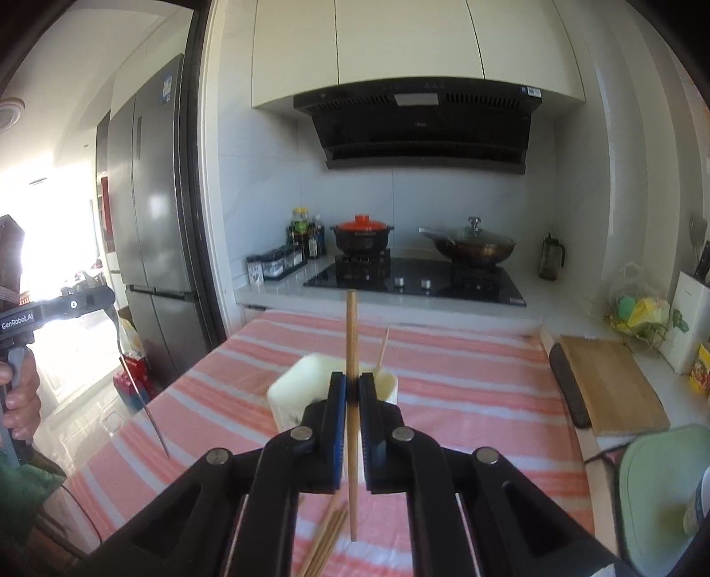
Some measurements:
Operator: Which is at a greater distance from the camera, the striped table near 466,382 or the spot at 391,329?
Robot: The more distant is the spot at 391,329.
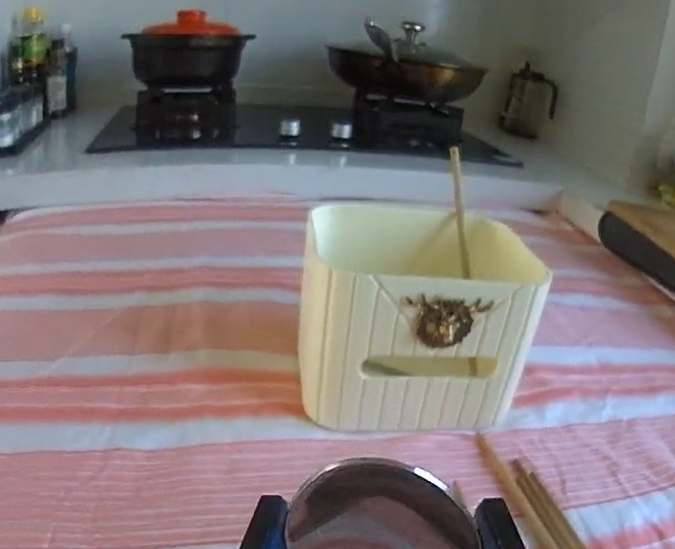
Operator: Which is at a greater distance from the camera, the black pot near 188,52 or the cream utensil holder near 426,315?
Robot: The more distant is the black pot.
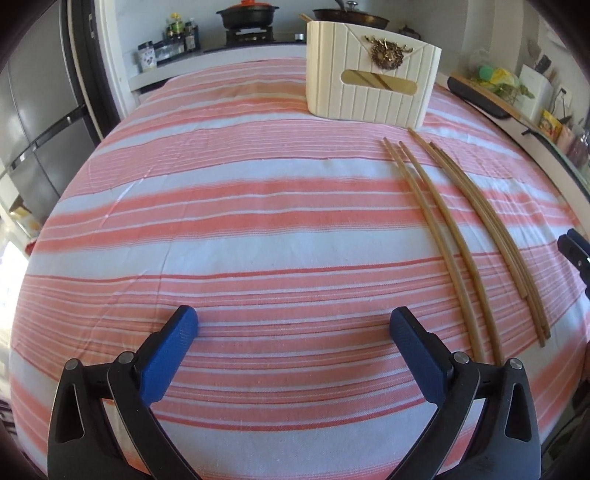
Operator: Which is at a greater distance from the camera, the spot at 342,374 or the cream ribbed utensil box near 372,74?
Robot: The more distant is the cream ribbed utensil box near 372,74.
